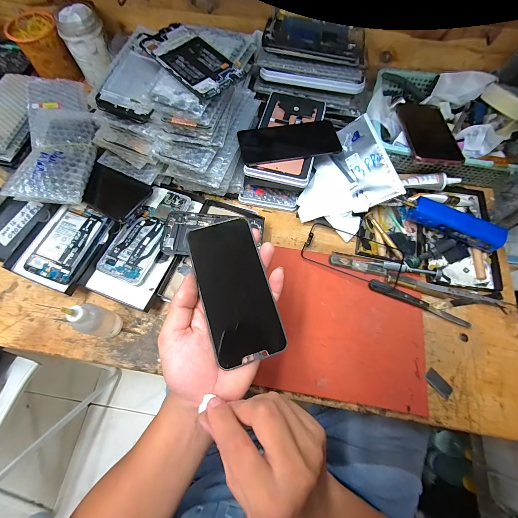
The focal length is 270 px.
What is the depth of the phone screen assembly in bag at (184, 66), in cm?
35.9
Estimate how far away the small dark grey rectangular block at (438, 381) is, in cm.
36.6
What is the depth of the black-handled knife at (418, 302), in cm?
39.9
